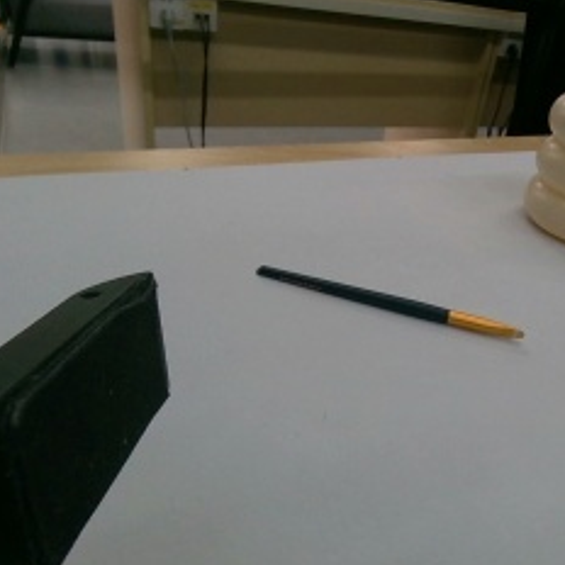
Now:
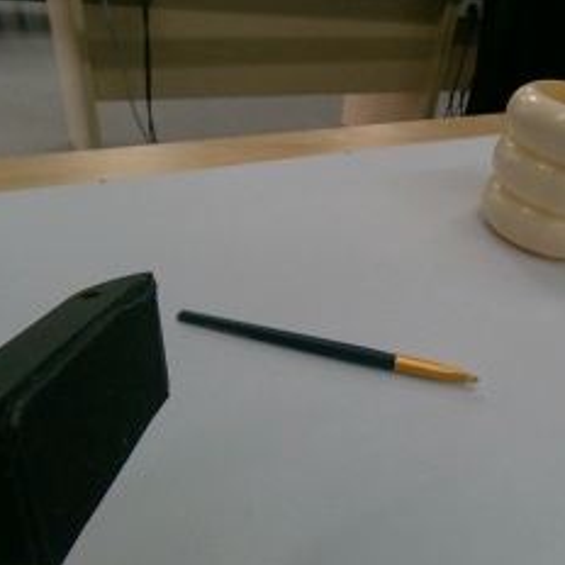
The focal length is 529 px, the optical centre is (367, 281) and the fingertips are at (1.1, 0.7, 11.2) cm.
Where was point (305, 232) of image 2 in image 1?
[363, 216]
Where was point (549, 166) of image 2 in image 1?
out of view
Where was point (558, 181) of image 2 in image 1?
out of view
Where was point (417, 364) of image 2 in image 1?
[468, 318]
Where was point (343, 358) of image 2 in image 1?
[401, 311]
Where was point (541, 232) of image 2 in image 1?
out of view
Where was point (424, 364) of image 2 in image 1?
[475, 318]
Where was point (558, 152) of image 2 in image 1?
out of view
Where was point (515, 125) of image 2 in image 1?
[557, 126]
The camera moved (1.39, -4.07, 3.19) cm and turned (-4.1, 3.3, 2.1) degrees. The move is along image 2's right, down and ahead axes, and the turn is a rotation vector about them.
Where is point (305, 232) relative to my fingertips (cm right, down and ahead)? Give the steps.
In image 1: (363, 216)
Lens distortion: small
Without the rotation = (363, 216) rotated by (4.1, -3.3, -2.1) degrees = (329, 178)
Shift in y = 178 - 232 = -54 px
Pixels from centre = 178 - 281 = -103 px
Depth = (focal length · move down - pixels from centre · move ahead) / shift = (529 · (-4.07) - (-103) · 3.19) / (-54) = (-2153.03 - (-328.57)) / (-54) = -1824.46 / (-54) = 33.8 cm
Right of the camera = (x - centre x) · depth / focal length = (305 - 367) · 33.8 / 529 = -4.0 cm
Down from the camera = (y - centre y) · depth / focal length = (232 - 281) · 33.8 / 529 = -3.1 cm
Offset = (right, down, depth) - fingertips = (-4.0, -3.1, 33.8) - (1.1, 0.7, 11.2) = (-5.1, -3.8, 22.6) cm
Would the fingertips close on that exact spot? no
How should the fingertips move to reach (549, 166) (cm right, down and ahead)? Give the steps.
In image 1: out of view, so can't triangulate
Depth by eye ≈ 33.6 cm
Right of the camera = (x - centre x) · depth / focal length = (549 - 367) · 33.6 / 529 = 11.6 cm
Down from the camera = (y - centre y) · depth / focal length = (166 - 281) · 33.6 / 529 = -7.3 cm
Offset = (right, down, depth) - fingertips = (11.6, -7.3, 33.6) - (1.1, 0.7, 11.2) = (10.5, -8.0, 22.4) cm
Would the fingertips close on that exact spot? no
